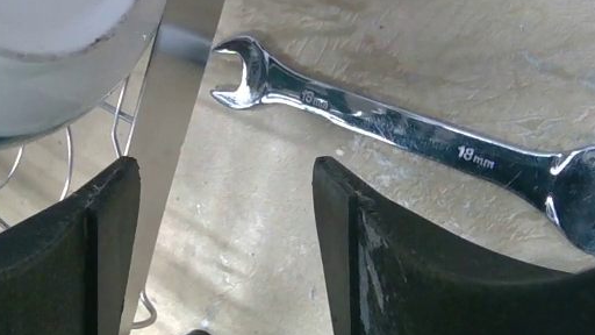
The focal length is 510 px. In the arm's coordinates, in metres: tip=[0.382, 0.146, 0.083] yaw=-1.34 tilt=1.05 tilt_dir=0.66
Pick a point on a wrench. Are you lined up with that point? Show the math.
Wrench: at (561, 180)
Where the gripper would land if it went straight down: (327, 153)
Gap right in the picture: about 0.082 m
Gap up in the picture: about -0.006 m
Picture right, in the arm's axes = (cos(yaw), sin(yaw)) = (cos(-1.34), sin(-1.34)) = (0.229, -0.973)
Picture up, in the arm's axes = (-sin(yaw), cos(yaw)) = (0.973, 0.229)
Move = gap right * picture right + gap up * picture up = 0.082 * (0.229, -0.973) + (-0.006) * (0.973, 0.229) = (0.013, -0.081) m
New position = tip + move = (0.382, 0.146) + (0.013, -0.081) = (0.395, 0.065) m
Length of the move = sqrt(0.013^2 + (-0.081)^2) = 0.082 m
Lined up (within 0.02 m)? 0.082 >= 0.02, so no
